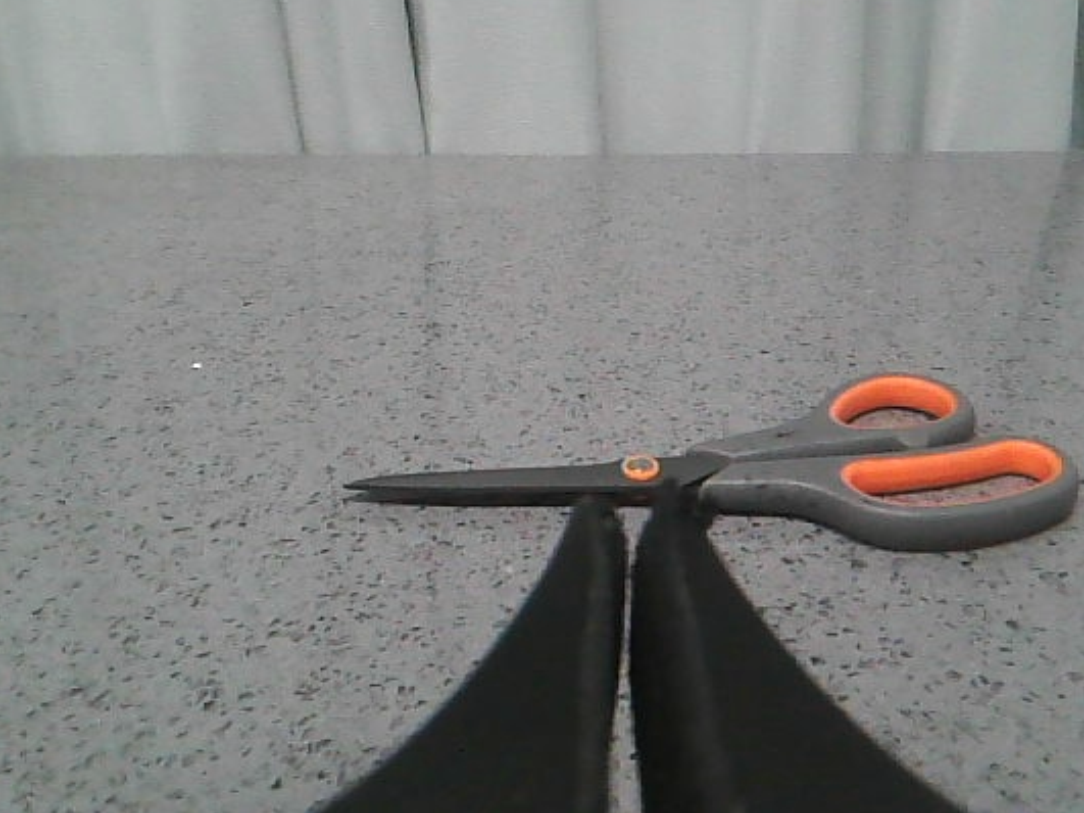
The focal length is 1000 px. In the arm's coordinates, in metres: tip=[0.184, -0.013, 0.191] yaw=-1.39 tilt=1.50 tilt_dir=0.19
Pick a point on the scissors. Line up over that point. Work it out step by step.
Scissors: at (795, 468)
Spot straight below the gripper: below the picture
Gap right in the picture ≈ 0.048 m
Gap up in the picture ≈ 0.141 m
Picture right, in the arm's axes = (cos(yaw), sin(yaw)) = (cos(-1.39), sin(-1.39)) = (0.180, -0.984)
Picture up, in the arm's axes = (-sin(yaw), cos(yaw)) = (0.984, 0.180)
Move = gap right × picture right + gap up × picture up = 0.048 × (0.180, -0.984) + 0.141 × (0.984, 0.180) = (0.147, -0.022) m
Goal = tip + move = (0.184, -0.013) + (0.147, -0.022) = (0.331, -0.035) m
Length of the move = √(0.147² + (-0.022)²) = 0.149 m
Already lined up (within 0.02 m)? 0.149 ≥ 0.02, so no
